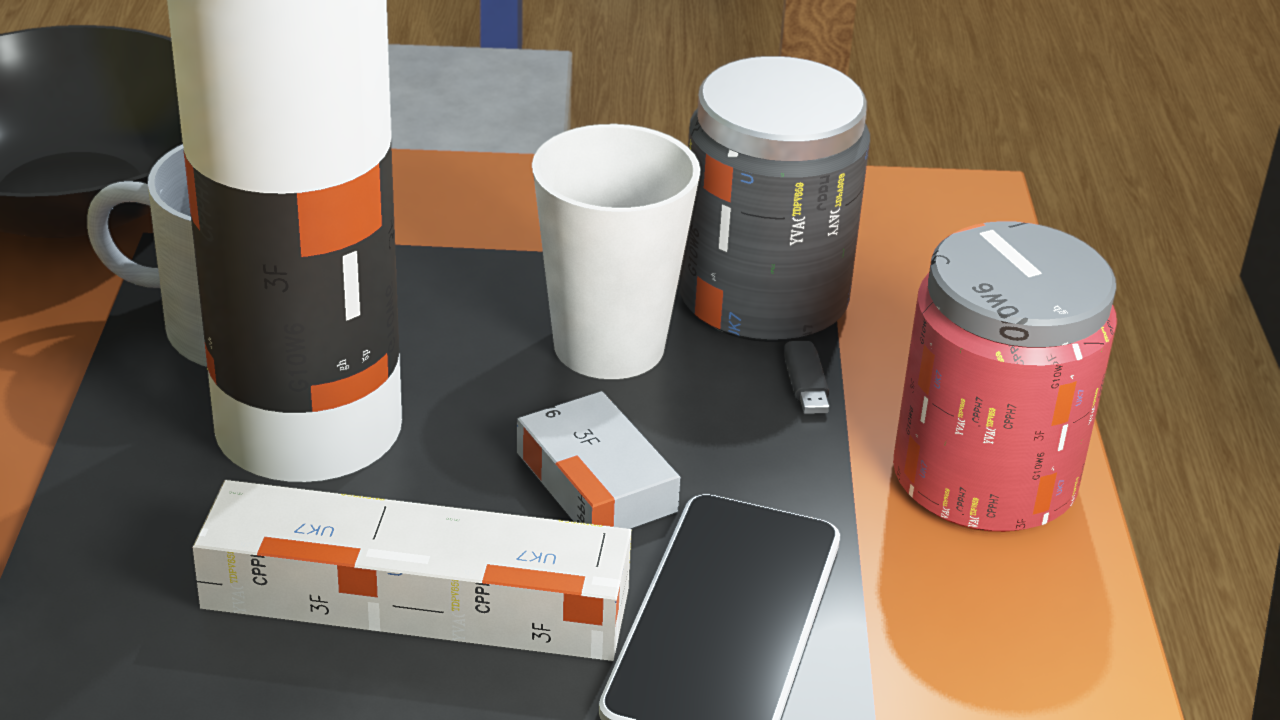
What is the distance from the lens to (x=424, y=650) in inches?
32.65

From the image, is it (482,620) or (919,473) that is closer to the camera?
(482,620)

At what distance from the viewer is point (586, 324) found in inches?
37.92

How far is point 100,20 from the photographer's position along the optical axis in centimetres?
321.7

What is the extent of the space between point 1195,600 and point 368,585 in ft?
5.207

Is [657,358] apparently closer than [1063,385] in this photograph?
No

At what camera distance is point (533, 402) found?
967 mm

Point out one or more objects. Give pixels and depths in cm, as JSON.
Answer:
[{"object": "cup", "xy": [613, 248], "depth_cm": 92.8}, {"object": "jar", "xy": [1004, 375], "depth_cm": 84.9}]

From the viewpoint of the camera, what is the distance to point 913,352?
88.9cm

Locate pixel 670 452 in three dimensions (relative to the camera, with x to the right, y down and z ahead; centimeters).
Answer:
(1.4, 4.4, 94.1)

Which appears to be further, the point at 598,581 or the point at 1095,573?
the point at 1095,573

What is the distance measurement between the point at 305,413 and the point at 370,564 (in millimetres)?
102

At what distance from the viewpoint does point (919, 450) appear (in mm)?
900

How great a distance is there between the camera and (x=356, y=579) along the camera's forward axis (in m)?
0.820

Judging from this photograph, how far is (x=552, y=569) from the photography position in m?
0.819

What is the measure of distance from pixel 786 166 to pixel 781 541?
0.612ft

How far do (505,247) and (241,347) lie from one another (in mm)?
237

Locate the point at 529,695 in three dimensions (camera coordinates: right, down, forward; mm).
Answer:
(-45, 137, 811)
